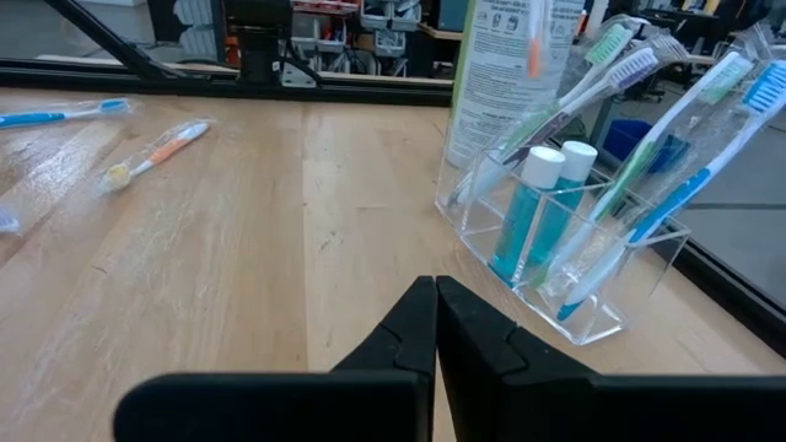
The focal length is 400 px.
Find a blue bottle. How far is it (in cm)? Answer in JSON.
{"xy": [544, 161], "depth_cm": 24.5}
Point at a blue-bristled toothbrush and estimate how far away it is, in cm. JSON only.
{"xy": [765, 96], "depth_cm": 20.9}
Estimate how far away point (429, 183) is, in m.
0.414
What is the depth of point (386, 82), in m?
0.657
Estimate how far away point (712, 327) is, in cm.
27.4
